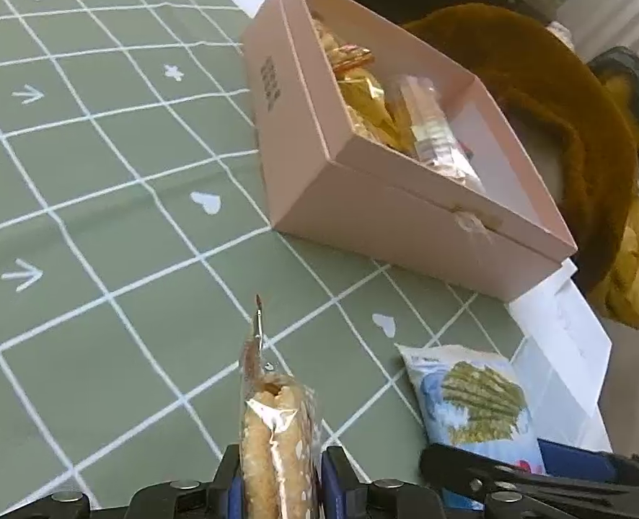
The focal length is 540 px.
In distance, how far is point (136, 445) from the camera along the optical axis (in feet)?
0.537

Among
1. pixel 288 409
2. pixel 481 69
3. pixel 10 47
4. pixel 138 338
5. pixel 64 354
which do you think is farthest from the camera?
pixel 481 69

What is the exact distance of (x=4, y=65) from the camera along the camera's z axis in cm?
22.9

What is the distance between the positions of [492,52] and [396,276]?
24.09 inches

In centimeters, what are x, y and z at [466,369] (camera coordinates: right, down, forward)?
(7.5, 5.4, 26.3)

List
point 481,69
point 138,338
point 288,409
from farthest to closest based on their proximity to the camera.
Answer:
point 481,69 → point 138,338 → point 288,409

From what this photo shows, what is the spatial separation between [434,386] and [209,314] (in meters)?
0.109

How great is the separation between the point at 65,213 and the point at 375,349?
0.155 m

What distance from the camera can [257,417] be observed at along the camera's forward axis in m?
0.132

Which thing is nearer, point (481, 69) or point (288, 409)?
point (288, 409)

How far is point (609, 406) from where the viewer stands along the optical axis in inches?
86.30

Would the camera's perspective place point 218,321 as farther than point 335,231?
No

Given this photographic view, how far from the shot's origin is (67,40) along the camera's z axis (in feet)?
0.876

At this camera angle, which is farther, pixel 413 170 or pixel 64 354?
pixel 413 170

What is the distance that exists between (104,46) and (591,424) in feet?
1.369

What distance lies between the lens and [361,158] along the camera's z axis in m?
0.239

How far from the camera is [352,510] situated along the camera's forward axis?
10.0 centimetres

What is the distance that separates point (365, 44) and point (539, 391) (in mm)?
281

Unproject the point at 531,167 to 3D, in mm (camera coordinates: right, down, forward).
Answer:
(156, -71, 374)

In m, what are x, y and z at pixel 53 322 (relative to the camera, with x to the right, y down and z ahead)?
(-0.093, 0.020, 0.172)

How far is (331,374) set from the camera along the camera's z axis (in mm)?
233

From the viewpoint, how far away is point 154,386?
0.181 m

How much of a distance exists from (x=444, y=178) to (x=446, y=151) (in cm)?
5.9
